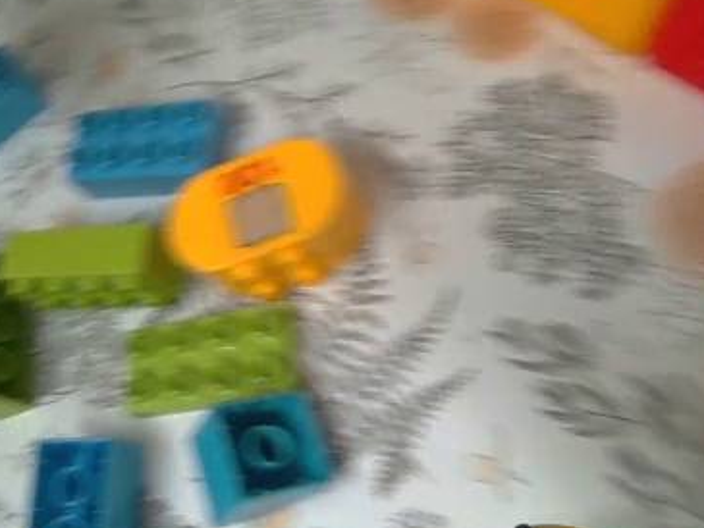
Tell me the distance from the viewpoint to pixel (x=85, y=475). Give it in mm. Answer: 242 mm
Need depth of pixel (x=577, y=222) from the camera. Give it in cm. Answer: 25.0 cm
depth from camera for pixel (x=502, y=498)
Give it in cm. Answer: 22.6 cm
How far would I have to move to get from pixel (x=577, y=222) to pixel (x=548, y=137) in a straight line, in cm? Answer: 3.3 cm
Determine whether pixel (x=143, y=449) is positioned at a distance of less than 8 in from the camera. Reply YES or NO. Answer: NO
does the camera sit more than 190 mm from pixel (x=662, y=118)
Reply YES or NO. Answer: YES
